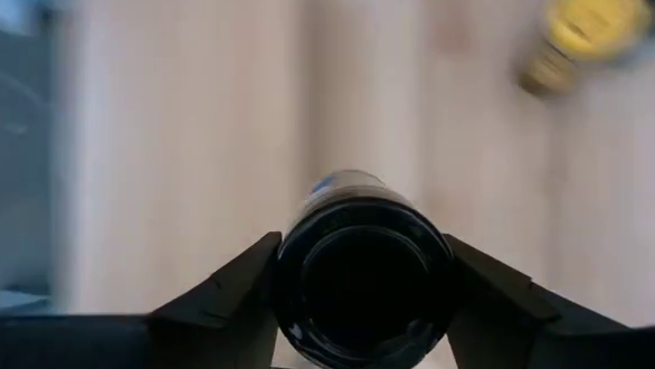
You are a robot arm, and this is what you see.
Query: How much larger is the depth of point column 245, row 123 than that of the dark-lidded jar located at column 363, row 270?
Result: approximately 18.9 centimeters
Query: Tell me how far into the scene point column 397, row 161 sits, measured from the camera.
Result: approximately 36.5 centimeters
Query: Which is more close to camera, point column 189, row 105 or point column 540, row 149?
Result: point column 189, row 105
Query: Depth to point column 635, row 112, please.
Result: approximately 30.9 centimeters
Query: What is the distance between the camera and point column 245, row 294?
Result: approximately 6.7 centimeters
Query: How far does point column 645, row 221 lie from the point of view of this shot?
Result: approximately 30.3 centimeters
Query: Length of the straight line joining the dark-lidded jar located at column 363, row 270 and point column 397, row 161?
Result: approximately 29.1 centimeters
